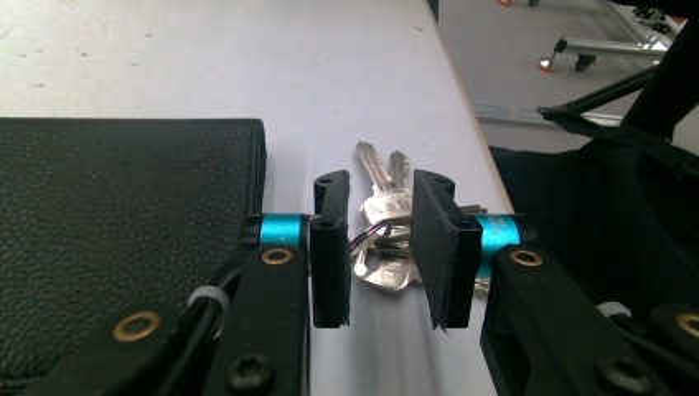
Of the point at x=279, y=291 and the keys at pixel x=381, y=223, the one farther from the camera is the keys at pixel x=381, y=223.
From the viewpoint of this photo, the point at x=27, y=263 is 97 mm away.
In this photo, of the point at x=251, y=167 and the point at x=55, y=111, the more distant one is the point at x=55, y=111.
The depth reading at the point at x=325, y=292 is 78 mm.
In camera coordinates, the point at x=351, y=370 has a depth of 106 mm.
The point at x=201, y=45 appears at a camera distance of 198 mm.
